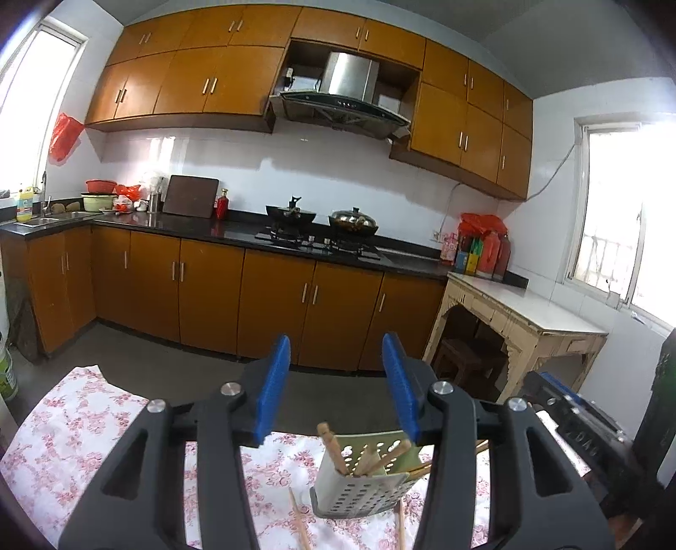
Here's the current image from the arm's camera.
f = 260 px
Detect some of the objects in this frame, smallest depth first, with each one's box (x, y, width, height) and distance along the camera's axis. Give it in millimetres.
- white perforated plastic basket: [310, 431, 111, 88], 222 mm
- white wooden table: [423, 273, 185, 130], 734 mm
- wooden stool: [433, 338, 74, 50], 1204 mm
- stainless steel range hood: [270, 52, 140, 88], 1235 mm
- red plastic bag: [113, 184, 28, 18], 1479 mm
- black gas stove: [255, 226, 134, 37], 1491 mm
- brown cutting board: [162, 175, 57, 43], 1610 mm
- red bottle: [216, 189, 13, 31], 1653 mm
- red bottle: [476, 231, 25, 48], 1725 mm
- red bottle: [492, 235, 19, 46], 1739 mm
- red plastic bag: [461, 213, 47, 23], 1809 mm

